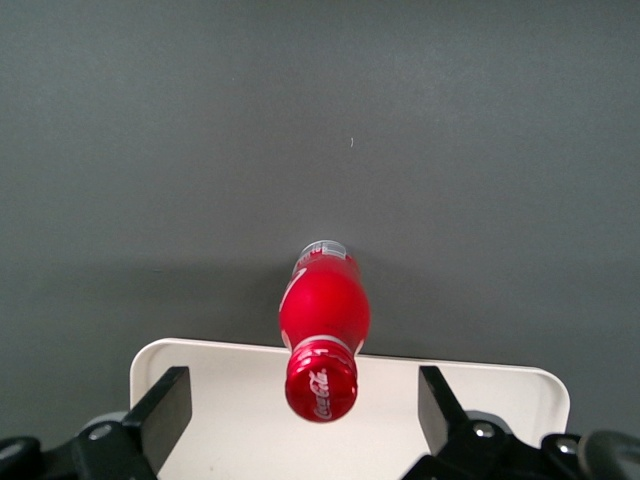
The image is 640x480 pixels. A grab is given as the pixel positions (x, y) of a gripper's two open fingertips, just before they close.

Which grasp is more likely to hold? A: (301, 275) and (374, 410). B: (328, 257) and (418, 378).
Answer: A

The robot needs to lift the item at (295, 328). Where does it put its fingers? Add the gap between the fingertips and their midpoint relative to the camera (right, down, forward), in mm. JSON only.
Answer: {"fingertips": [[264, 341], [380, 338]], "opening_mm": 48, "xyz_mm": [-1, 40, 157]}

